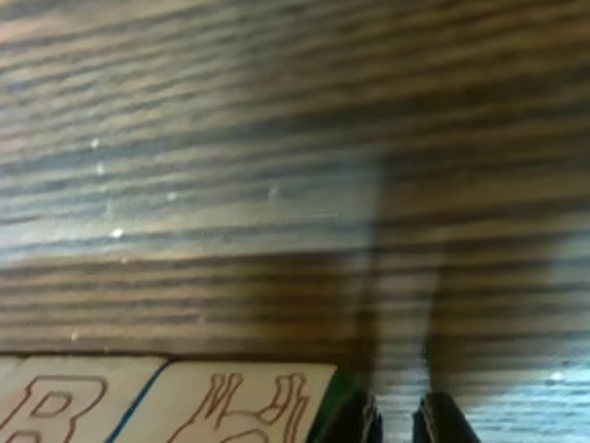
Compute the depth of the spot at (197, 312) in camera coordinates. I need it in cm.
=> 11 cm
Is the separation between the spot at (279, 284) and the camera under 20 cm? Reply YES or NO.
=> YES
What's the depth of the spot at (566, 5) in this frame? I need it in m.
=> 0.06 m
